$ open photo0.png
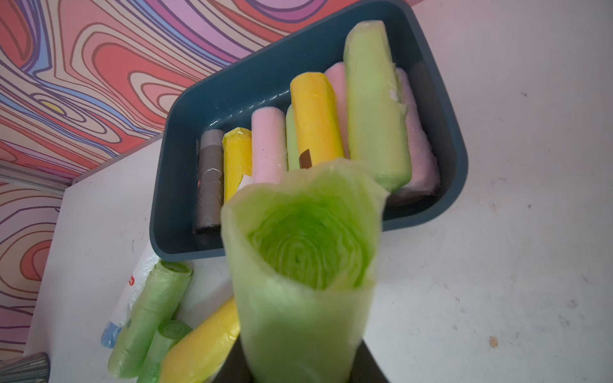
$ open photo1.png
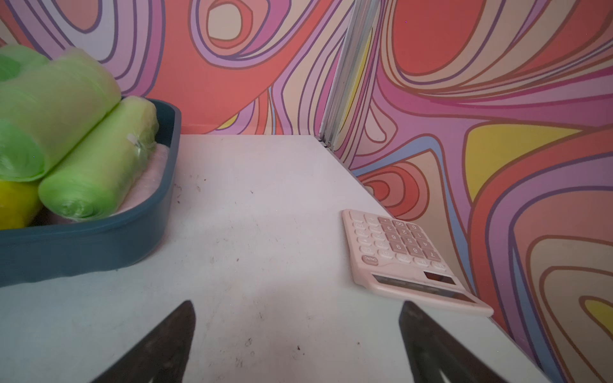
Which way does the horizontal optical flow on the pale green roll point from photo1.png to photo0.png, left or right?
right
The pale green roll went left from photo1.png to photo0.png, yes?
no
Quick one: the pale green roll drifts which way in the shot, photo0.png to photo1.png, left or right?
left
